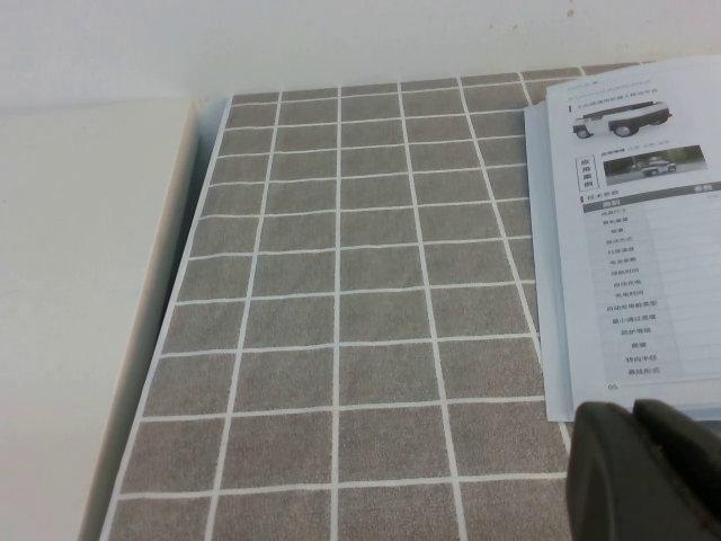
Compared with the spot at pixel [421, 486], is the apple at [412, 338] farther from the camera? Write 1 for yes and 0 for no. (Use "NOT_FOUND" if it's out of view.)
NOT_FOUND

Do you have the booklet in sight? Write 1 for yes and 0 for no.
1

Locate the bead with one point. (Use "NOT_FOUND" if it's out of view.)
NOT_FOUND

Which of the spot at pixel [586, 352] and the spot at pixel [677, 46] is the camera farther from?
spot at pixel [677, 46]

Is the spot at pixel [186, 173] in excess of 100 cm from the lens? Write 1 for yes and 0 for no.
0

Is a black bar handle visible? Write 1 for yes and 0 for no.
0

